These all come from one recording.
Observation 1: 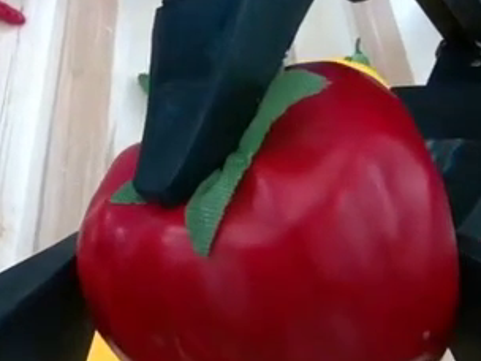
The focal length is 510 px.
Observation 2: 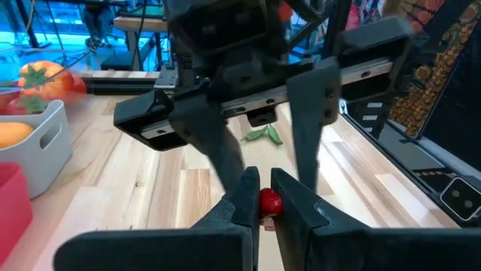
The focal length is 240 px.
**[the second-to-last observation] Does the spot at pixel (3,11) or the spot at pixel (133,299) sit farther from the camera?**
the spot at pixel (3,11)

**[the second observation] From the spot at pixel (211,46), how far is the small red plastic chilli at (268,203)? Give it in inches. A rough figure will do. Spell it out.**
four inches

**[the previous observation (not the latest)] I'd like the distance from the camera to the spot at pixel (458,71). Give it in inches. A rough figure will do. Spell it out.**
six inches

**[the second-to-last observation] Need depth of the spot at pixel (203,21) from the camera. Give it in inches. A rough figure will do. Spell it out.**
three inches

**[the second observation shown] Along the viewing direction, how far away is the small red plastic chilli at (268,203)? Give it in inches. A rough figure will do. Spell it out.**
three inches

